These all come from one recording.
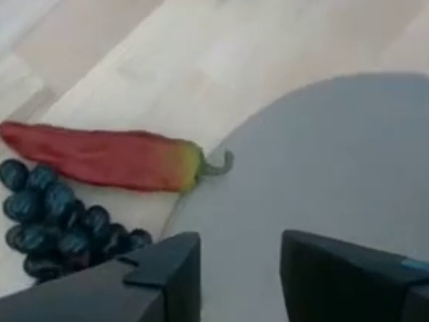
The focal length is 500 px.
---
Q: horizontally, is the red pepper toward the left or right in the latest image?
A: left
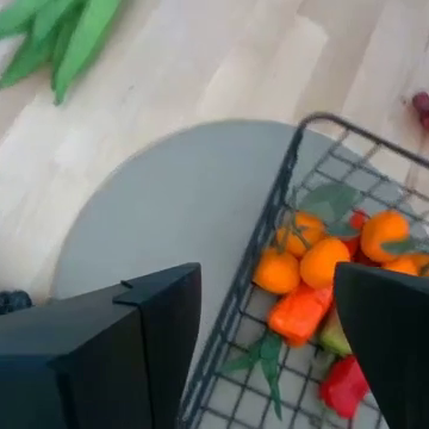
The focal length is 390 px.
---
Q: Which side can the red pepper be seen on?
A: right
